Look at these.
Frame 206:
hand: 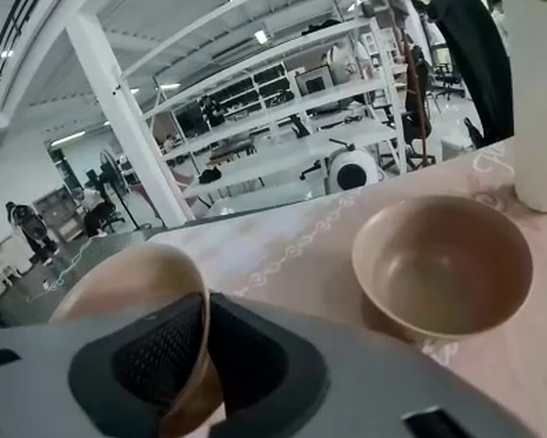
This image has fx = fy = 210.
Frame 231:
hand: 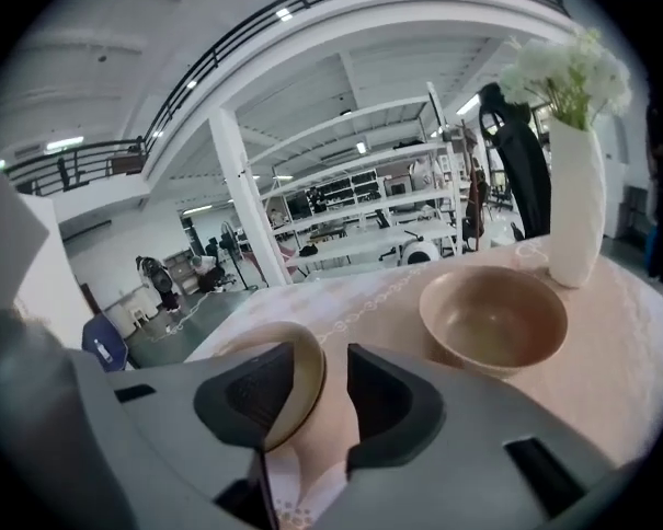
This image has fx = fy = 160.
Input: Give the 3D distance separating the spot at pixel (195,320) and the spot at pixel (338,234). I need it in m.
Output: 2.69
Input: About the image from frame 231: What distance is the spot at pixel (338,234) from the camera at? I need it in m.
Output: 2.86
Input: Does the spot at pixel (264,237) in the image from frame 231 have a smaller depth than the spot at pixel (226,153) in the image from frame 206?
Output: yep
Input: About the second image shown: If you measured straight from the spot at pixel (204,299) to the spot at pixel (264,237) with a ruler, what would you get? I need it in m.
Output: 2.15
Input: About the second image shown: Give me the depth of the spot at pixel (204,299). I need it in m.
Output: 2.68
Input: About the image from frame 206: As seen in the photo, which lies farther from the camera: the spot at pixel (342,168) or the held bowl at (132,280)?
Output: spot at pixel (342,168)
